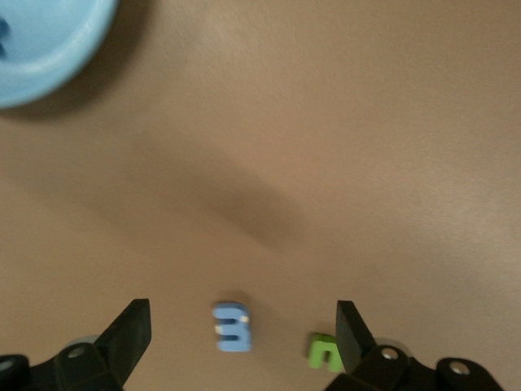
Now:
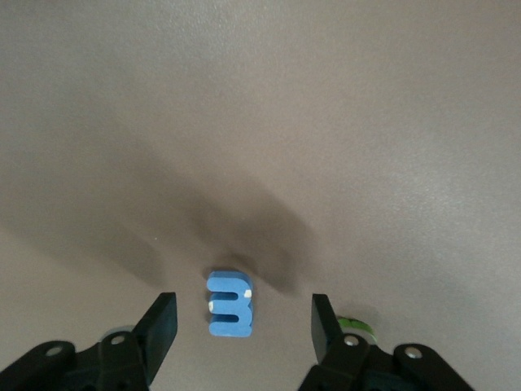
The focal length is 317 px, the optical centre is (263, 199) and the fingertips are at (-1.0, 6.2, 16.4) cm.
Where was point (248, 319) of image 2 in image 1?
[248, 338]
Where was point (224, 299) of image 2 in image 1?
[227, 324]
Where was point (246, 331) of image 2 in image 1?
[247, 346]
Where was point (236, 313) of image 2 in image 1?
[238, 334]
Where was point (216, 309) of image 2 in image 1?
[221, 332]
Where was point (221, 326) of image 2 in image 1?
[226, 344]
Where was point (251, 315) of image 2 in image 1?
[250, 335]
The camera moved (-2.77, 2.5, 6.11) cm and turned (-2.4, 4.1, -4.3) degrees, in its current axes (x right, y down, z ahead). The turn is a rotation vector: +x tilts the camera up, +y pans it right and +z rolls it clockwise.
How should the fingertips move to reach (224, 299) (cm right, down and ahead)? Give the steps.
Same point in image 1: (227, 324)
Lens distortion: small
Corrected for the turn = (227, 324) rotated by (2.4, -4.1, 4.3) degrees = (196, 306)
Shift in x = 196 − 224 = -28 px
Pixels from centre = 196 − 263 = -67 px
Depth = (focal length × move right − pixels from centre × move ahead) ÷ shift = (317 × (-2.77) − (-67) × 6.11) ÷ (-28) = (-878.09 − (-409.37)) ÷ (-28) = -468.72 ÷ (-28) = 16.7 cm
Right of the camera = (x − centre x) × depth ÷ focal length = (224 − 263) × 16.7 ÷ 317 = -2.1 cm
Down from the camera = (y − centre y) × depth ÷ focal length = (299 − 199) × 16.7 ÷ 317 = 5.3 cm
From the fingertips = (right, down, depth) − fingertips = (-2.1, 5.3, 16.7) − (-1.0, 6.2, 16.4) = (-1.1, -0.9, 0.3) cm
Between the fingers? yes
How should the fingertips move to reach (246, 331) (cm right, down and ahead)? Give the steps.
Same point in image 1: (247, 346)
Lens distortion: small
Corrected for the turn = (247, 346) rotated by (2.4, -4.1, 4.3) degrees = (214, 329)
Shift in x = 214 − 246 = -32 px
Pixels from centre = 214 − 263 = -49 px
Depth = (focal length × move right − pixels from centre × move ahead) ÷ shift = (317 × (-2.77) − (-49) × 6.11) ÷ (-32) = (-878.09 − (-299.39)) ÷ (-32) = -578.7 ÷ (-32) = 18.1 cm
Right of the camera = (x − centre x) × depth ÷ focal length = (246 − 263) × 18.1 ÷ 317 = -1.0 cm
Down from the camera = (y − centre y) × depth ÷ focal length = (331 − 199) × 18.1 ÷ 317 = 7.5 cm
From the fingertips = (right, down, depth) − fingertips = (-1.0, 7.5, 18.1) − (-1.0, 6.2, 16.4) = (0.0, 1.3, 1.7) cm
Between the fingers? no
